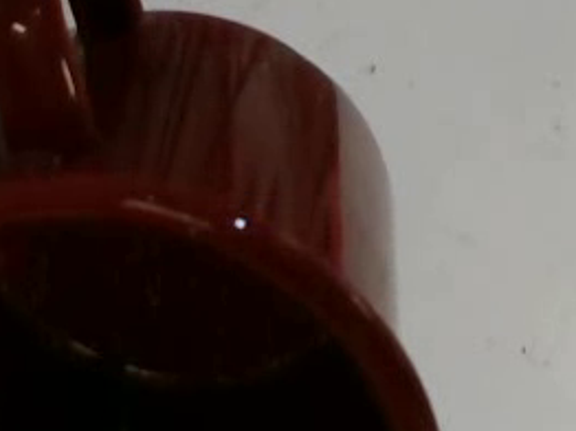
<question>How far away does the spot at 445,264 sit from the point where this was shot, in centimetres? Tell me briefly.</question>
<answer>Measured from the camera, the spot at 445,264 is 51.2 cm away.</answer>
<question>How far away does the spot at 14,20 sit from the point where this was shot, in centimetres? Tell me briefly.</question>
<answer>Measured from the camera, the spot at 14,20 is 18.1 cm away.</answer>
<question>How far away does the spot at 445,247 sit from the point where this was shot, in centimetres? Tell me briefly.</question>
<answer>Measured from the camera, the spot at 445,247 is 51.6 cm away.</answer>
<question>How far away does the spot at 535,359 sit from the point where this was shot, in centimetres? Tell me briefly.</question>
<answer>Measured from the camera, the spot at 535,359 is 50.1 cm away.</answer>
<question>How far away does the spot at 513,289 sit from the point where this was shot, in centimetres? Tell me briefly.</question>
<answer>Measured from the camera, the spot at 513,289 is 51.4 cm away.</answer>
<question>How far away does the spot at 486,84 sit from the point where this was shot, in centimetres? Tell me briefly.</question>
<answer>Measured from the camera, the spot at 486,84 is 55.8 cm away.</answer>
